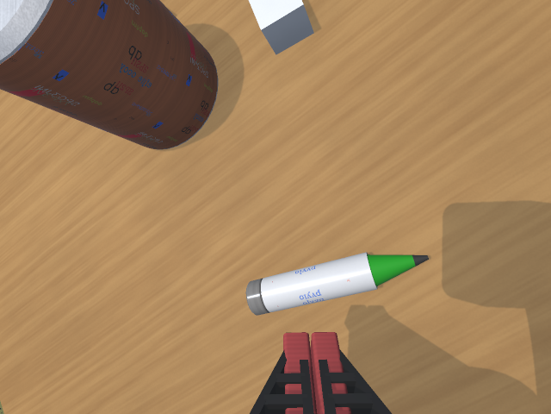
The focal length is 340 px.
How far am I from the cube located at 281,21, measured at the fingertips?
155 mm
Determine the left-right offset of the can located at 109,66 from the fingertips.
left 78 mm
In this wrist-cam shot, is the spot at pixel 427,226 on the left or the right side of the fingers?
right
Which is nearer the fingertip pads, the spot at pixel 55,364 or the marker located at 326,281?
the marker located at 326,281
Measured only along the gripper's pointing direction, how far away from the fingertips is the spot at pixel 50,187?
146 mm
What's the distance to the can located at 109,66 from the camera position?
137 mm
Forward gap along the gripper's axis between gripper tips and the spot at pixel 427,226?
62 mm
